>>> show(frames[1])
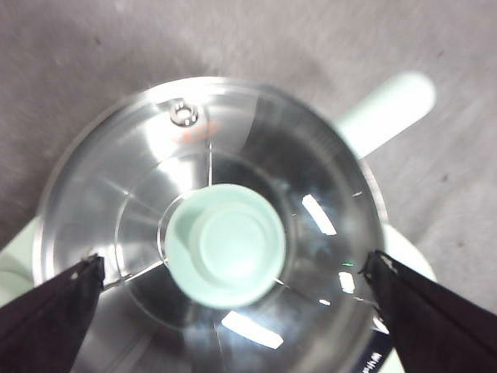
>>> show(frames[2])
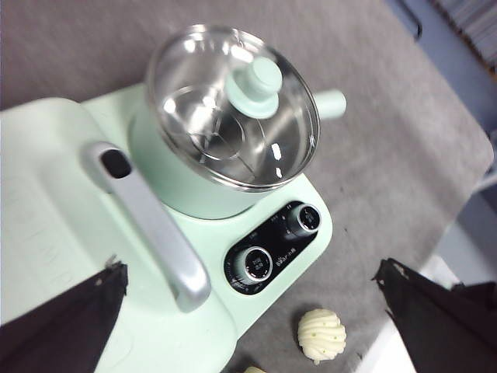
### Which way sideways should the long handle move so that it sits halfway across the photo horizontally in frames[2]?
Right.

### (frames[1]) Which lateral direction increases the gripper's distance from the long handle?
Left.

